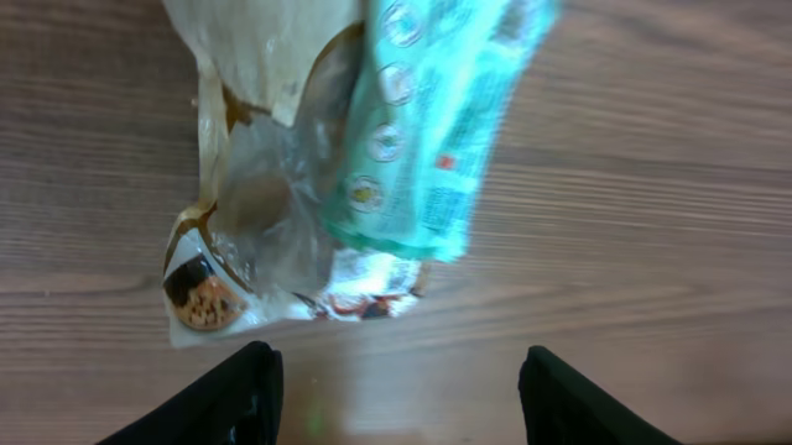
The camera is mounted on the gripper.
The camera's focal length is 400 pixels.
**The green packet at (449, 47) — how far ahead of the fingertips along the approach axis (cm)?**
7.7 cm

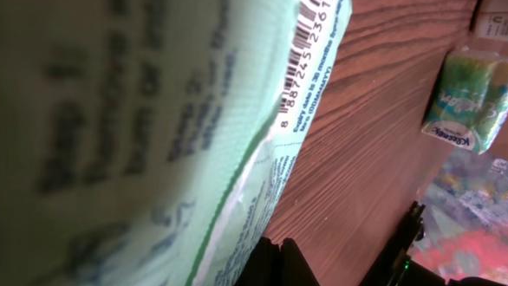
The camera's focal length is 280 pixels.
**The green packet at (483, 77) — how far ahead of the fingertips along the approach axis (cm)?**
13.4 cm

